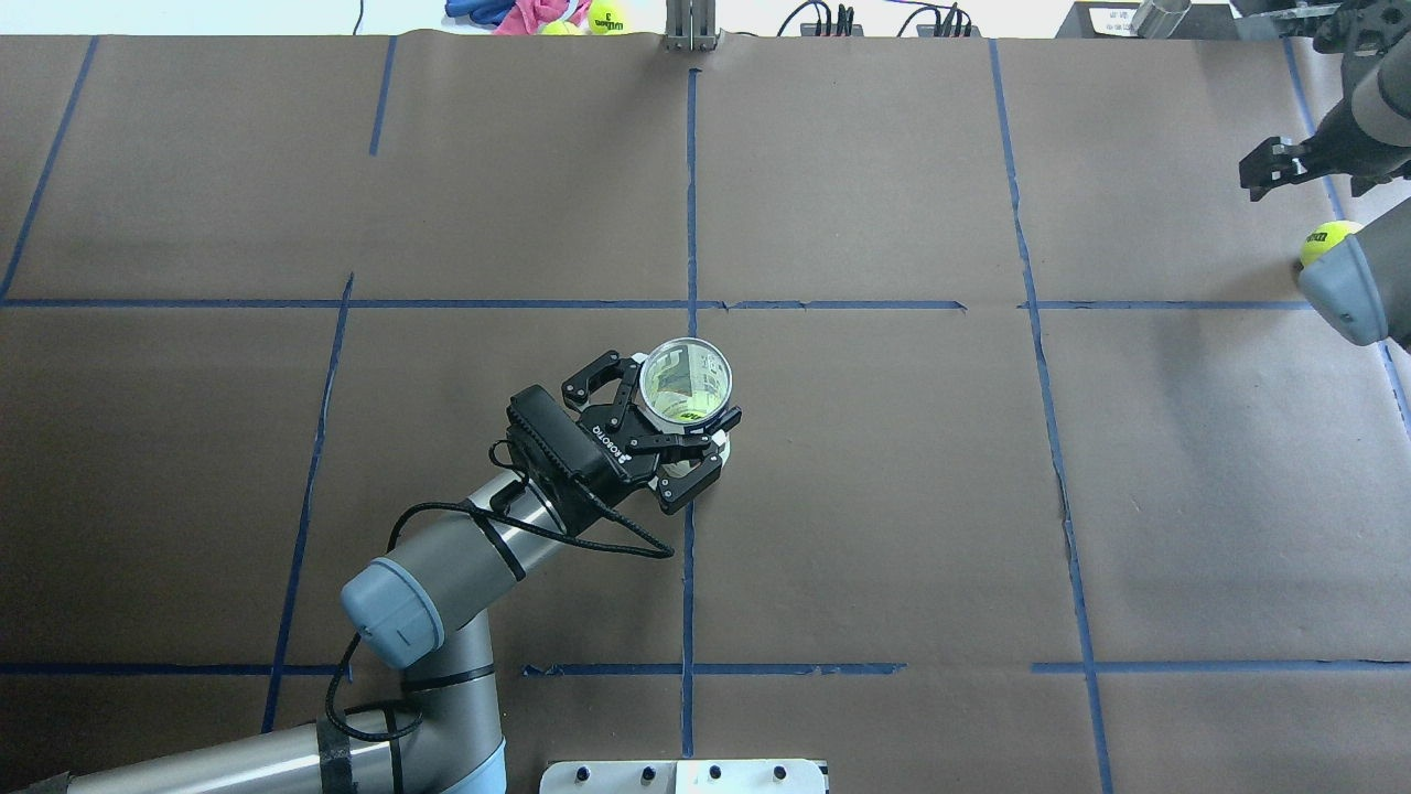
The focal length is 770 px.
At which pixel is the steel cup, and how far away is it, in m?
(1153, 19), 1.077 m
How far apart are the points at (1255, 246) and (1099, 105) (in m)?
0.260
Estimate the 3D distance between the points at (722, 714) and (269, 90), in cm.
94.8
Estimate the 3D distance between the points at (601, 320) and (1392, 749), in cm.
90.0
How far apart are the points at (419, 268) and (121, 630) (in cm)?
47.3
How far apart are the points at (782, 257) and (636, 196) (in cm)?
19.5
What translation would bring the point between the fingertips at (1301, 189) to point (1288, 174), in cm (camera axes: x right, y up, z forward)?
-5.5, -0.1, -5.4
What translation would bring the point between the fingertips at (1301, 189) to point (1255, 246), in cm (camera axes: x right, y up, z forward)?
4.3, -3.5, 12.8
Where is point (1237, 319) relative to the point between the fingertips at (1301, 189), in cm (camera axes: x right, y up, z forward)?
-0.6, -12.6, 8.8
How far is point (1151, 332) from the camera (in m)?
0.893
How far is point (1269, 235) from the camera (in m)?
0.937
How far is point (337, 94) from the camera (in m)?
0.997
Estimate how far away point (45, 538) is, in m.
0.790
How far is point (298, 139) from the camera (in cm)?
97.8
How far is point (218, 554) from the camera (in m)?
0.790
